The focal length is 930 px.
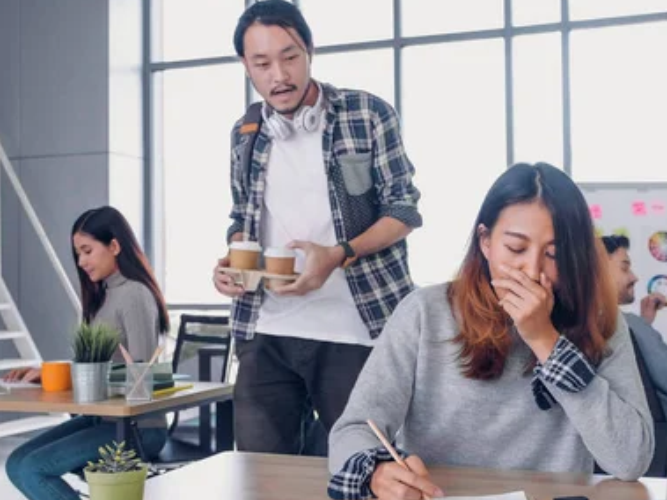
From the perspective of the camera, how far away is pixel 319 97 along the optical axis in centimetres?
241

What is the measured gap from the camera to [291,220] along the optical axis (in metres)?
2.42

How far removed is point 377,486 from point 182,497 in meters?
0.29

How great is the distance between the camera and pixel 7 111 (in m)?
6.45

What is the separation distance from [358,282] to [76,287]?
4.22 m

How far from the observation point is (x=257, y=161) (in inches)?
95.0

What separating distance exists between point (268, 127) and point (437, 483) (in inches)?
48.6

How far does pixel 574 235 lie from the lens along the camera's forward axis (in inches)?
65.8

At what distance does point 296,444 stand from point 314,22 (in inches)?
170

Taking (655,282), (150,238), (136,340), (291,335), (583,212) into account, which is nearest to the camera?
(583,212)

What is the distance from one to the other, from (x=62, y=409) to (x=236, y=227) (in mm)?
659

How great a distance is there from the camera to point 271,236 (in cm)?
244

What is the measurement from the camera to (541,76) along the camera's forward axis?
557 centimetres

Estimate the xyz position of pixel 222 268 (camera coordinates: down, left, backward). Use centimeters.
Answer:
(5, 27, -230)

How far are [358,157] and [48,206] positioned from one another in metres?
4.38

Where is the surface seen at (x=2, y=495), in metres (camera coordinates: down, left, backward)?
(1.19, 1.61, -4.57)

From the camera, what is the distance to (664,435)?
285cm

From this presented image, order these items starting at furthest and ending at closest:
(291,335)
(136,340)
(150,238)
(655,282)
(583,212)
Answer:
(150,238)
(655,282)
(136,340)
(291,335)
(583,212)

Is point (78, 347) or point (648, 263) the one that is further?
point (648, 263)

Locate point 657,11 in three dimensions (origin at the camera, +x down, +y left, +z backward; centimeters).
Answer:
(-137, -186, -526)

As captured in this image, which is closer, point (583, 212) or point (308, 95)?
point (583, 212)

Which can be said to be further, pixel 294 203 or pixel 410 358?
pixel 294 203

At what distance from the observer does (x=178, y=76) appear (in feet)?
21.2
